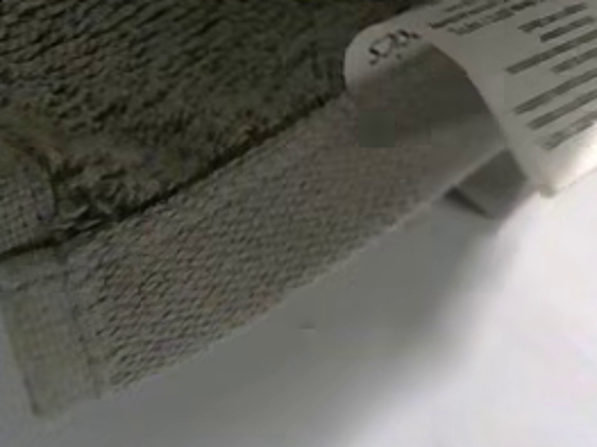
Query: Find the depth of the surface at (505, 393). (in centimetres)
Result: 18
Query: How far off is the surface at (214, 398) from whoever took this picture? (in centimetres)
Result: 15
Query: From where this photo was taken, how far away is the surface at (359, 443)? (in centimetres)
Result: 16
Query: Does the surface at (548, 289) or the surface at (391, 336) sit farther from the camera?
Result: surface at (548, 289)
Query: Distance of the surface at (505, 393) relative to the surface at (316, 370)? (in centimetres)
Result: 4
Query: Need the farther of the surface at (530, 377) and the surface at (316, 370) from the camera.
Result: surface at (530, 377)
